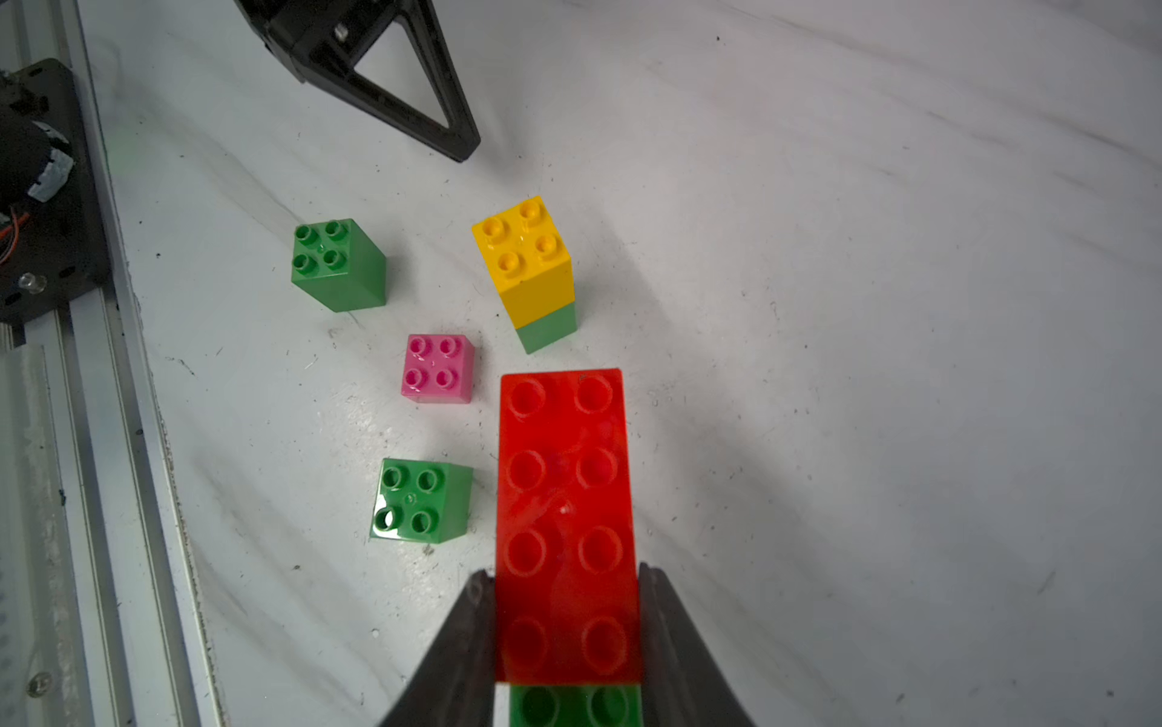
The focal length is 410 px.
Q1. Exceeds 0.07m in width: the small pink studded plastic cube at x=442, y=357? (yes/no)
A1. No.

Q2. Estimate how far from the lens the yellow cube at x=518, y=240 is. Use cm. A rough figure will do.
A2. About 17cm.

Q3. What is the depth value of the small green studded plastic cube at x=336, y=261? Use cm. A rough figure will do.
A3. About 21cm.

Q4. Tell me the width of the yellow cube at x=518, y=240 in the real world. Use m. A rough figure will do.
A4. About 0.03m.

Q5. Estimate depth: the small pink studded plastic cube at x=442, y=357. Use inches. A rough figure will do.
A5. About 8in.

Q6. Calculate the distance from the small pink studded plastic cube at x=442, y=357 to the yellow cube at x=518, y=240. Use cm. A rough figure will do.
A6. About 8cm.

